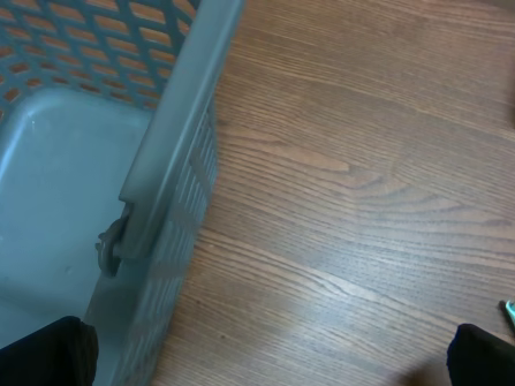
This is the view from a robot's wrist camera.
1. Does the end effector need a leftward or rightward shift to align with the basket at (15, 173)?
Left.
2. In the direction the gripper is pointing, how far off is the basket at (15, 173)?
11.6 inches.
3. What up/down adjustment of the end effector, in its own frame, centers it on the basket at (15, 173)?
Down by 2.6 inches.
